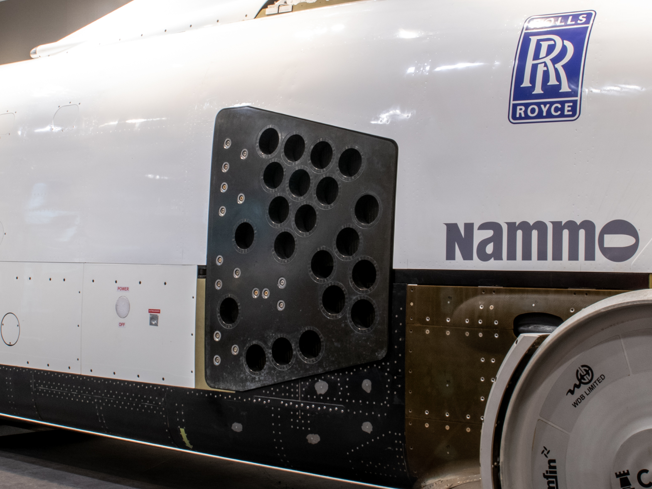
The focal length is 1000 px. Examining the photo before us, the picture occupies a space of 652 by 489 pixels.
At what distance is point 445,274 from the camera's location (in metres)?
4.15

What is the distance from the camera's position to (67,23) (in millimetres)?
12384

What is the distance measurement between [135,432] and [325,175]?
1.86 metres

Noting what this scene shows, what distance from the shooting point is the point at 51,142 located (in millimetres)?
5783

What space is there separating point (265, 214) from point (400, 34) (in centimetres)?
103

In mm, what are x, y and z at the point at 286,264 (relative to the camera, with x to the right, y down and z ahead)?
(-181, 87, 4555)

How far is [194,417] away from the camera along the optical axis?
16.5 feet

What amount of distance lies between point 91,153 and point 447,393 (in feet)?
8.33

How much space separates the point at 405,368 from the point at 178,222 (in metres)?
1.51

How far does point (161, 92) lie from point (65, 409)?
74.8 inches

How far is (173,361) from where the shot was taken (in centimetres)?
509

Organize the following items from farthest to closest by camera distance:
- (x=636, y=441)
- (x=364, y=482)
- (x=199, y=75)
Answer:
(x=199, y=75), (x=364, y=482), (x=636, y=441)

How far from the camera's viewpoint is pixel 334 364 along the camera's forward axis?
4.41 metres

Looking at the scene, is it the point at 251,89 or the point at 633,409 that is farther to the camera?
the point at 251,89

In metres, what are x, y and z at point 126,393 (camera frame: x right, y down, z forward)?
(-1.07, 0.79, 5.33)

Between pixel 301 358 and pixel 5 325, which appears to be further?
pixel 5 325

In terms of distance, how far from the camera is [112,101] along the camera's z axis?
217 inches

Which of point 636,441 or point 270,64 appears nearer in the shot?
point 636,441

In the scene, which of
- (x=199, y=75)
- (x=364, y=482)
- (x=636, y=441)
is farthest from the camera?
(x=199, y=75)

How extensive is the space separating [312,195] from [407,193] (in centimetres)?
48

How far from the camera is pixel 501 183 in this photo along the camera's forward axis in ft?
13.2

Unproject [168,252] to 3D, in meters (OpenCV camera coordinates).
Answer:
(-0.81, 0.04, 5.12)

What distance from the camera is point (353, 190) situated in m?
4.39
